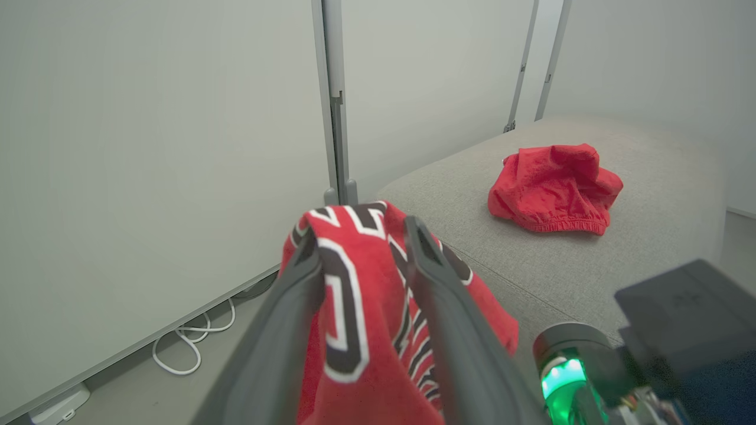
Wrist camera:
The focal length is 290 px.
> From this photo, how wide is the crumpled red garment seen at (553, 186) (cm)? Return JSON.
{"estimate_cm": 12.5}
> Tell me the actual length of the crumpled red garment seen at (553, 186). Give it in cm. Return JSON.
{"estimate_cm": 18.6}
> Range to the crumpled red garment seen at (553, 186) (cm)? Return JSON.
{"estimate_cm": 42.9}
